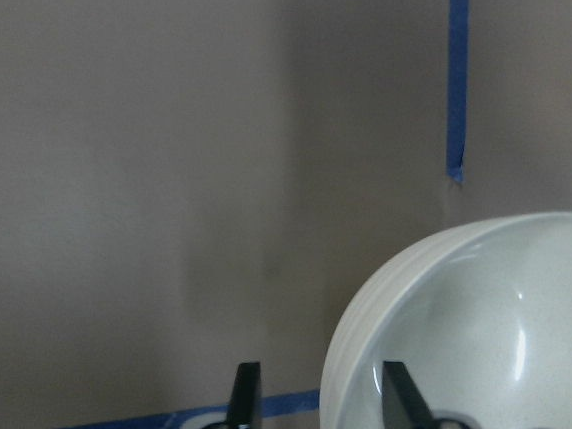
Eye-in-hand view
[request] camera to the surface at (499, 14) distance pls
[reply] approx. 21.5 centimetres
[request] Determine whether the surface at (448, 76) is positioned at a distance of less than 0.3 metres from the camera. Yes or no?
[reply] yes
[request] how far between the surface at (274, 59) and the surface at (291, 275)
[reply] approx. 9.3 centimetres
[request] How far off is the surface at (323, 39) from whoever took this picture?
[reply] approx. 19.7 centimetres
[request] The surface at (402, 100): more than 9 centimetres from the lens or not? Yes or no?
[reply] yes
